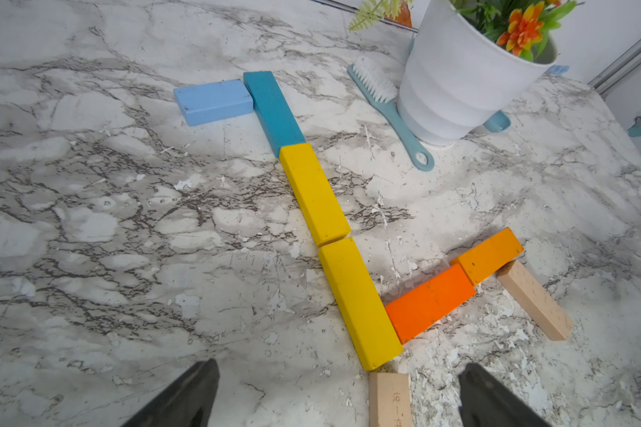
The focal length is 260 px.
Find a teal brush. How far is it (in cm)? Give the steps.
Location: (375, 85)
Endpoints: (357, 59), (433, 166)
Apparent size = √((433 − 357)² + (166 − 59)²) = 131 px
True size ≈ 15.6 cm
Distance = focal length × true size ÷ apparent size = 260 × 15.6 ÷ 131 = 31.0 cm
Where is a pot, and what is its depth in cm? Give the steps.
Location: (464, 77)
Endpoints: (408, 58), (513, 99)
Apparent size = √((513 − 408)² + (99 − 58)²) = 113 px
True size ≈ 10.8 cm
Distance = focal length × true size ÷ apparent size = 260 × 10.8 ÷ 113 = 24.8 cm
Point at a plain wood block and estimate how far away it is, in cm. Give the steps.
Location: (517, 279)
Endpoints: (526, 311), (547, 292)
Apparent size = √((547 − 526)² + (311 − 292)²) = 28 px
True size ≈ 2.8 cm
Distance = focal length × true size ÷ apparent size = 260 × 2.8 ÷ 28 = 26.0 cm
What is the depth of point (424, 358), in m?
0.21
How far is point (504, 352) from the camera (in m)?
0.23
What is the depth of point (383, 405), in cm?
16.9
